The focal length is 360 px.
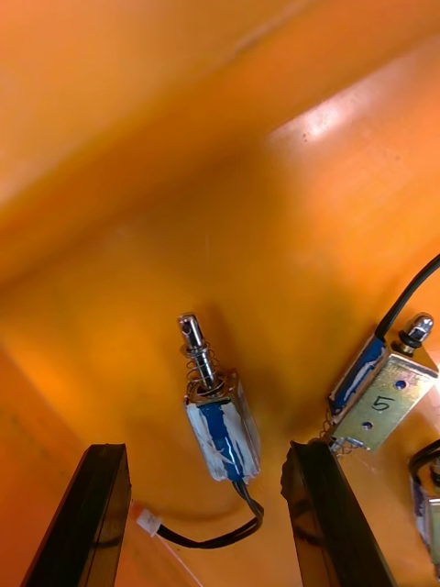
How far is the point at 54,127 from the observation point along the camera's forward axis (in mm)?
94

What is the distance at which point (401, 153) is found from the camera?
86 millimetres

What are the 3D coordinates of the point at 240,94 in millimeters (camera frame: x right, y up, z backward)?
(7, 46, -87)

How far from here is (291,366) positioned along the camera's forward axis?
0.110 metres

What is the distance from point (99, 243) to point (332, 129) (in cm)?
6.8

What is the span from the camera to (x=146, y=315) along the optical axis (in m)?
0.109

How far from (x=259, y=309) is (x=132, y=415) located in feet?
0.192

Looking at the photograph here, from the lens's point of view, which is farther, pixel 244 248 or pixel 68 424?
pixel 68 424

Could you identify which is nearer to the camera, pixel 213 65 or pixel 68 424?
pixel 213 65

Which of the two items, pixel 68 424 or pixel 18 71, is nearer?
pixel 18 71

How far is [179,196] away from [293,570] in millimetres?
150

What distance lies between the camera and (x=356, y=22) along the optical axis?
0.079m

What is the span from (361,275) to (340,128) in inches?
1.50

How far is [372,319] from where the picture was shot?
0.333 ft

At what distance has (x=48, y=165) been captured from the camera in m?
0.097

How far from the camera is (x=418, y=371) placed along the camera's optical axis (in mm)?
86

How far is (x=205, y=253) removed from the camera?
10.0cm

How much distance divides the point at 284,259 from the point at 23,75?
8.3cm

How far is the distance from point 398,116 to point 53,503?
0.146 m

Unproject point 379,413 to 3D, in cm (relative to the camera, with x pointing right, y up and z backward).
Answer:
(4.3, -3.3, -9.3)

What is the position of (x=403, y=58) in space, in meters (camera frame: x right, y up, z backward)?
(0.043, 0.051, -0.080)
